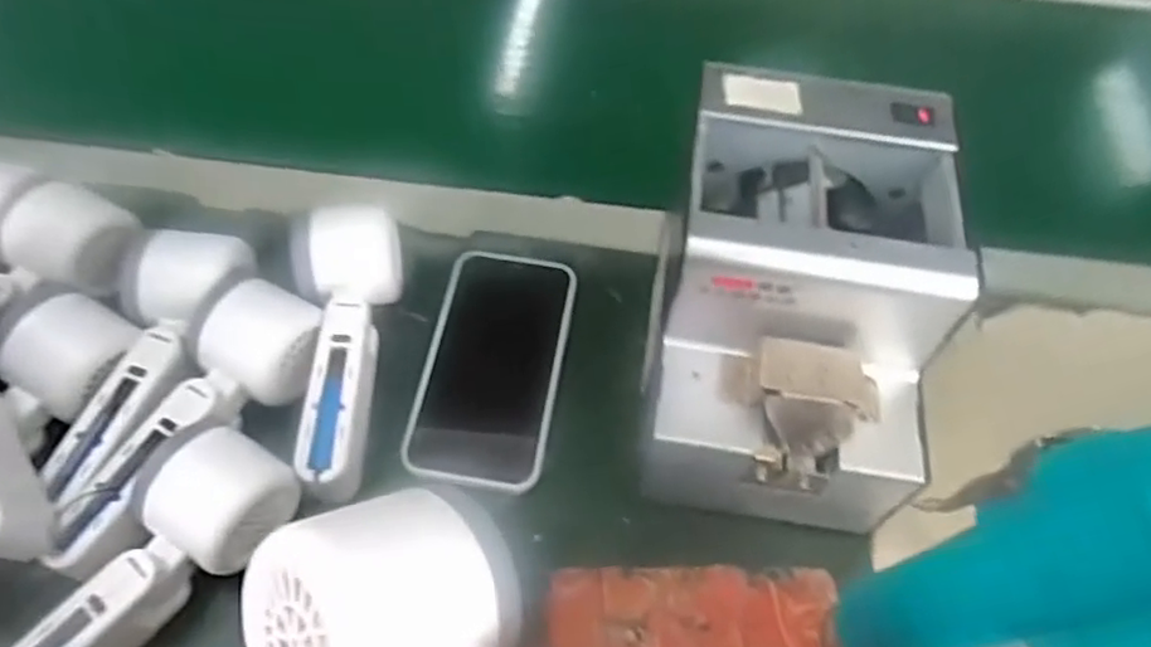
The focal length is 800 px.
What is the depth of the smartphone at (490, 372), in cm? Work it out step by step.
Opposite edges: (510, 255), (464, 484)
Actual size across the line of sight ≈ 13.2 cm
Size in the image = √((510 − 464)² + (484 − 255)²) = 234 px
Depth = focal length × actual size / size in the image = 800 × 13.2 / 234 = 45.1 cm
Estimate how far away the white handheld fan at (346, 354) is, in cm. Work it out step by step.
Opposite edges: (348, 205), (348, 501)
Actual size across the line of sight ≈ 15.6 cm
Size in the image = 501 − 205 = 296 px
Depth = focal length × actual size / size in the image = 800 × 15.6 / 296 = 42.2 cm
